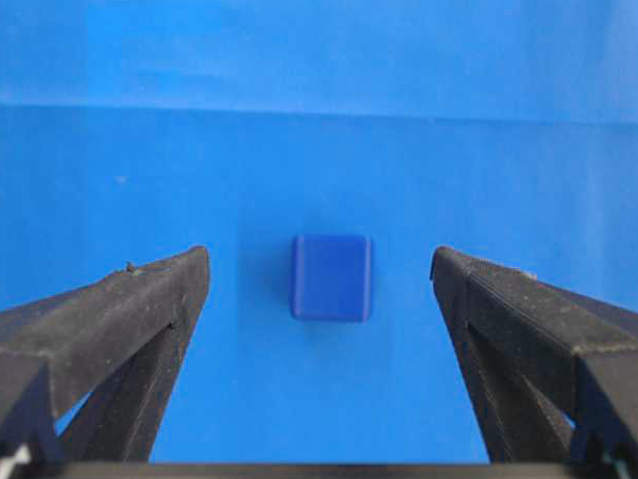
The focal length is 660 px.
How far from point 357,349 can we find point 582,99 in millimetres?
182

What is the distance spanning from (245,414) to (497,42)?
242mm

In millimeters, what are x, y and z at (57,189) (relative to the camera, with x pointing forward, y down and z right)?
(355, -27, -141)

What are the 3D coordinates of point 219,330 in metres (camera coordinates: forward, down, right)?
(0.352, 0.049, -0.053)

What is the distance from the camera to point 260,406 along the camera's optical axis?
13.81 inches

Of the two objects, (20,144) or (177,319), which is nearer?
(177,319)

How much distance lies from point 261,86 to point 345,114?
48mm

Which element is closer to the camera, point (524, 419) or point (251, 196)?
point (524, 419)

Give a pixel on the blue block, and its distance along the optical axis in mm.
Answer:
(331,278), 312 mm

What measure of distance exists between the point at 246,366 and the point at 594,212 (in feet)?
0.671

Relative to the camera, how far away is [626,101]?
0.359 meters

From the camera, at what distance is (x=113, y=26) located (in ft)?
1.176

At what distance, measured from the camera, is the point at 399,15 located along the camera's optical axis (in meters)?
0.359

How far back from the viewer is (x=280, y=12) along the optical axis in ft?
1.177

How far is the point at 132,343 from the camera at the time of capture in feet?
0.387

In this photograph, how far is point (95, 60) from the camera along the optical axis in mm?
358

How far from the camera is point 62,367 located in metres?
0.093
